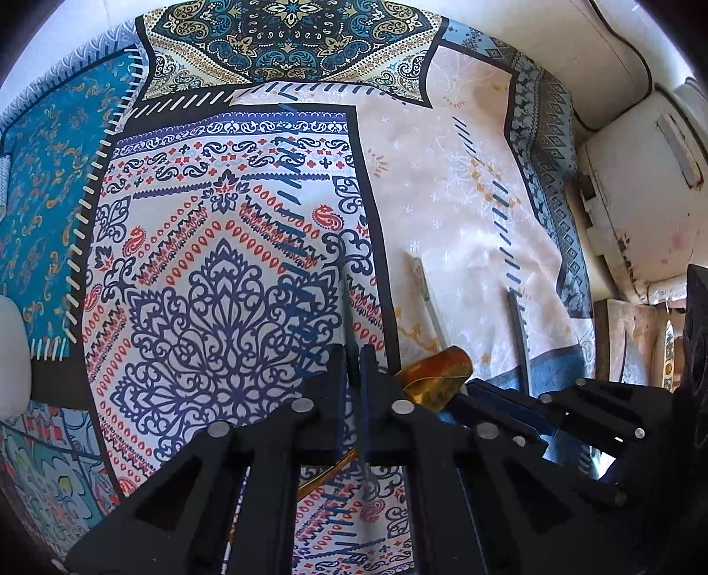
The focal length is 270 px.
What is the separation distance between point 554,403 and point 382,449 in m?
0.102

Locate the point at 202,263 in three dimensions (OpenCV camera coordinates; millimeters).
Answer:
(-74, -10, 119)

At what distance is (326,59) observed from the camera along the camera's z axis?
167 millimetres

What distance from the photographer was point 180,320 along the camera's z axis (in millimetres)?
110

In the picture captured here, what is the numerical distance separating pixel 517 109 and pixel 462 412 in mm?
271

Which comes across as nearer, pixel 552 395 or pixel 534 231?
pixel 552 395

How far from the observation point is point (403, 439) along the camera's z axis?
0.223 ft

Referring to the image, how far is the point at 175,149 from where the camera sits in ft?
0.404

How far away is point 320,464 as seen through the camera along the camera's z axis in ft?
0.215

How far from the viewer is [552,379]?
16.8cm

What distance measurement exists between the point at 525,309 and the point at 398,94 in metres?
0.197

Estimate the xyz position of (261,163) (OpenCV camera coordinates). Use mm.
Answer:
(-53, -68, 136)

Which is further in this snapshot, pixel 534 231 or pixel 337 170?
pixel 534 231

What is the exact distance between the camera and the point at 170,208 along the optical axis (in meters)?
0.118

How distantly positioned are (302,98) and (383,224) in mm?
106

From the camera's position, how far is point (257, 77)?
0.494 feet

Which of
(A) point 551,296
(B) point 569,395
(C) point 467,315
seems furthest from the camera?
(A) point 551,296

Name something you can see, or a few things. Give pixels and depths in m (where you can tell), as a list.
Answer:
- thin dark chopstick (347, 309): 0.132 m
- white appliance (641, 199)
- patterned cloth (221, 265): 0.121 m
